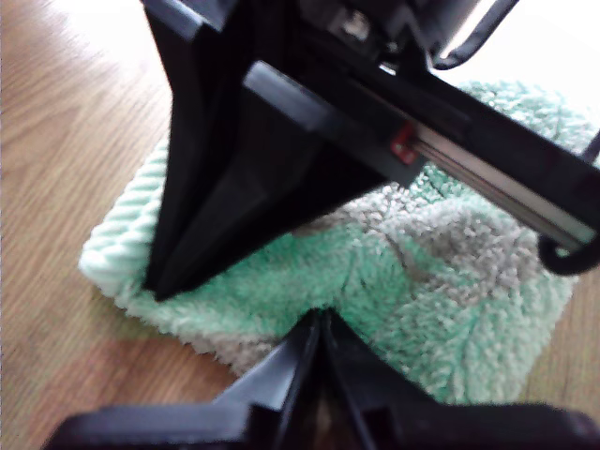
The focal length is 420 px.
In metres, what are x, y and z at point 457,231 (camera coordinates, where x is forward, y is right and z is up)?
(0.141, 0.050, 0.000)

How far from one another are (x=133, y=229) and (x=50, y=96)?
0.113m

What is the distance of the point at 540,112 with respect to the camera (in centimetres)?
16.1

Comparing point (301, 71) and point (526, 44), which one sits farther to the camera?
point (526, 44)

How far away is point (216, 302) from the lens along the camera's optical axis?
13.4 centimetres

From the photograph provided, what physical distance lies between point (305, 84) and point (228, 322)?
7.2 centimetres

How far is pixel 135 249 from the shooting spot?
130 mm

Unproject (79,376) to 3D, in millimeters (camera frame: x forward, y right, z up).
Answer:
(130, -69, -44)

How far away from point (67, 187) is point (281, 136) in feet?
0.398

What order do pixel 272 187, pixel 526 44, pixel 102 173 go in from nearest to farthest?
1. pixel 272 187
2. pixel 102 173
3. pixel 526 44

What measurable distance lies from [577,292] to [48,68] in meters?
0.252

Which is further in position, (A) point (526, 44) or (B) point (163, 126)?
(A) point (526, 44)

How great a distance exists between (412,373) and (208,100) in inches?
3.58

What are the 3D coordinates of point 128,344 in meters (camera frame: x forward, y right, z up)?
(0.135, -0.056, -0.036)

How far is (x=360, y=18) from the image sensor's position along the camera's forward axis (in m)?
0.089

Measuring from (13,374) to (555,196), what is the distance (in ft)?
0.508

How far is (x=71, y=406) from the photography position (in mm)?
125

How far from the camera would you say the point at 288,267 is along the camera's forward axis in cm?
13.9

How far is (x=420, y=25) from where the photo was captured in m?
0.092

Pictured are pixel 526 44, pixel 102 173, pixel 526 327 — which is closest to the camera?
pixel 526 327

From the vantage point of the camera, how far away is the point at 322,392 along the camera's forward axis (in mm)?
120

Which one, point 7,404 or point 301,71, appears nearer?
point 301,71

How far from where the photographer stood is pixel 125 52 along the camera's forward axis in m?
0.219
